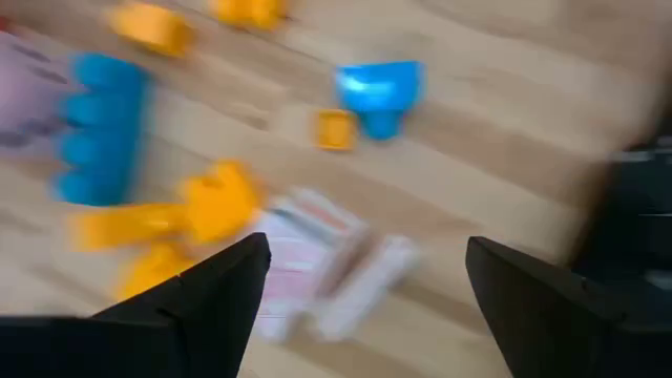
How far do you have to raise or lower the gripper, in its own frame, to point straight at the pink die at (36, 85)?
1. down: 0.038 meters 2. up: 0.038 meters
2
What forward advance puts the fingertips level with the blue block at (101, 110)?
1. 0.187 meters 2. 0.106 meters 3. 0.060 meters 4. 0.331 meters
1
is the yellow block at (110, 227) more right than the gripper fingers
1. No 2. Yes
1
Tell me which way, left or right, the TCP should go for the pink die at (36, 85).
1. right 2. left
2
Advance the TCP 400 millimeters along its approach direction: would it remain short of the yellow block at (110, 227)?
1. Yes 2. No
2
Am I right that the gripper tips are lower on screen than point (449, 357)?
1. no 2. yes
1
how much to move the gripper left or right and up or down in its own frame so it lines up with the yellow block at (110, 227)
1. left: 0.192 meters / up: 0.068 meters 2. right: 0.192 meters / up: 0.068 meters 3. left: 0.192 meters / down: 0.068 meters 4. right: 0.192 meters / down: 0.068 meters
3
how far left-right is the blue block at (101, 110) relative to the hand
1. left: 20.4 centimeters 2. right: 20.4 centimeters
1
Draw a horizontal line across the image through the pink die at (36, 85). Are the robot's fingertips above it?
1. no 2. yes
1
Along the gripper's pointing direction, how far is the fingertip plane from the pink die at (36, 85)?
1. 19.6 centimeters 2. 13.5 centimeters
1
